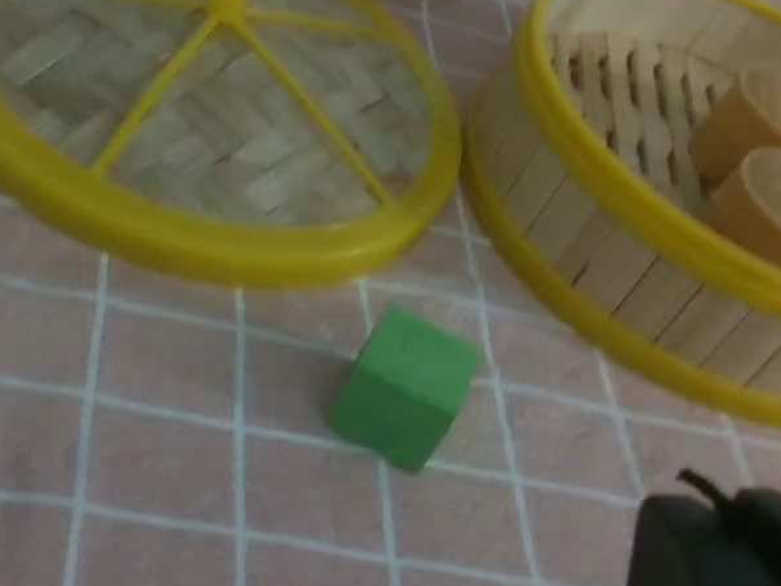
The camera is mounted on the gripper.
line length the green cube at pixel [394, 411] to the lid at pixel [190, 97] ... 14.4 cm
grip width for the green cube at pixel [394, 411] ... 3.5 cm
camera proximity the green cube at pixel [394, 411] vs the lid at pixel [190, 97] ... The green cube
